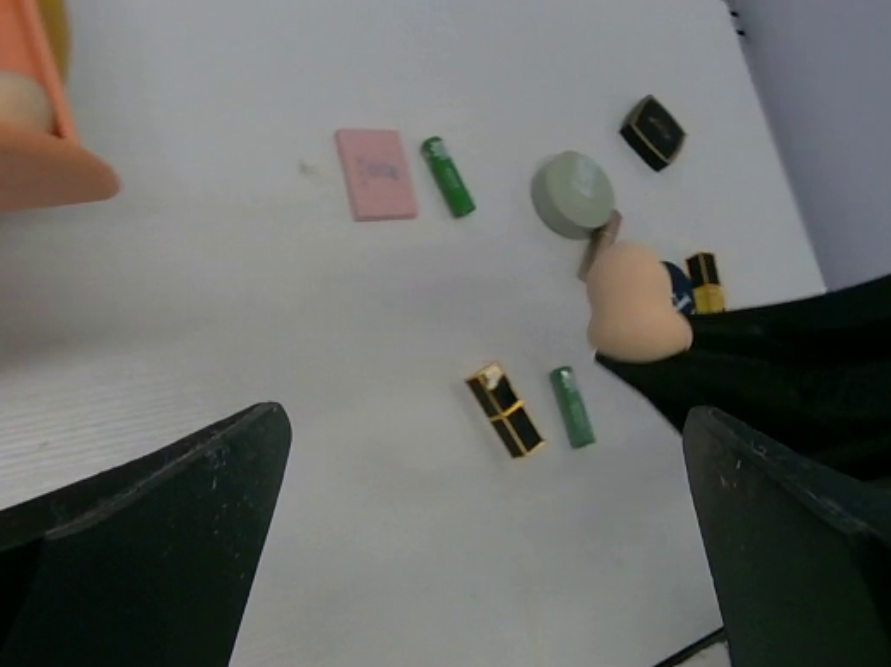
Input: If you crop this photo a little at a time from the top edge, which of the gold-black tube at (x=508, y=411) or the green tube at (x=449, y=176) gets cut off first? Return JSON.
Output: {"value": "the green tube"}
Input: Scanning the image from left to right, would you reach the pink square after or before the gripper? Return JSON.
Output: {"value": "before"}
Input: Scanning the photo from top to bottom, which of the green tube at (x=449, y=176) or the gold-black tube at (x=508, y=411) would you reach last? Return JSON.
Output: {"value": "the gold-black tube"}
